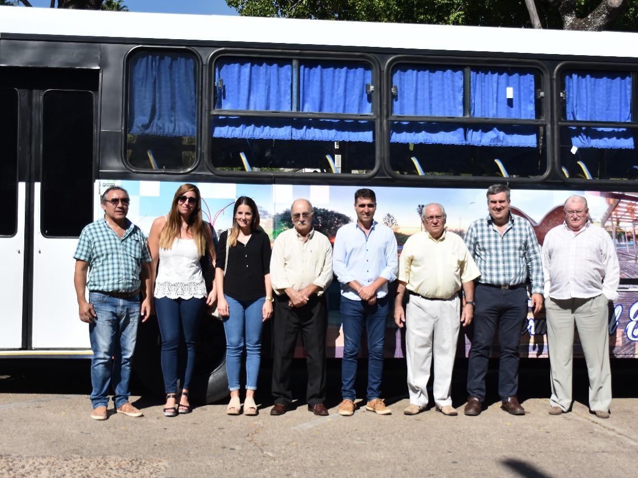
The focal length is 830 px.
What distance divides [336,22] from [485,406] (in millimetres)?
3646

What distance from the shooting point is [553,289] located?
23.1 ft

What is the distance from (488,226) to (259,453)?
2.70 meters

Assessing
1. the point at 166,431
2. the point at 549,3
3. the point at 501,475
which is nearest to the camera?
the point at 501,475

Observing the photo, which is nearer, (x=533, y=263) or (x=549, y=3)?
(x=533, y=263)

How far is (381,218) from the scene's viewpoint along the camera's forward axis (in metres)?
7.06

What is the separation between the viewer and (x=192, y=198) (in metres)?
6.57

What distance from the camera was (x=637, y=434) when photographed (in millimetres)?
6447

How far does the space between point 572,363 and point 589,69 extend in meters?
2.56

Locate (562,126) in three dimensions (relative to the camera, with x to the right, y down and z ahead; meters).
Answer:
(2.12, -0.98, 7.15)

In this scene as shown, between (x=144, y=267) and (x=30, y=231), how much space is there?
1.04 meters

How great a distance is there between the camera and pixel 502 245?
6899 millimetres

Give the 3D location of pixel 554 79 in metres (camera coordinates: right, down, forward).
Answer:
(2.06, -1.39, 7.18)

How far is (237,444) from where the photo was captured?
6012 millimetres

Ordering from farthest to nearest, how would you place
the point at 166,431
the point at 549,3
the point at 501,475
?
the point at 549,3 > the point at 166,431 > the point at 501,475

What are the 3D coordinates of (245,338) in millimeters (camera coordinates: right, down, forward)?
(-615, 829, 6939)

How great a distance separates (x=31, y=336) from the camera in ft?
22.7

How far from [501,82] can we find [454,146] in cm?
72

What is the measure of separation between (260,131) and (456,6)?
531 inches

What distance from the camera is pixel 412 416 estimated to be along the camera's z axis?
22.8ft

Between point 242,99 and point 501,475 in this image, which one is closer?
point 501,475

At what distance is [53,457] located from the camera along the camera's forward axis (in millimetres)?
5580

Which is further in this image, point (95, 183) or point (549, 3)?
point (549, 3)
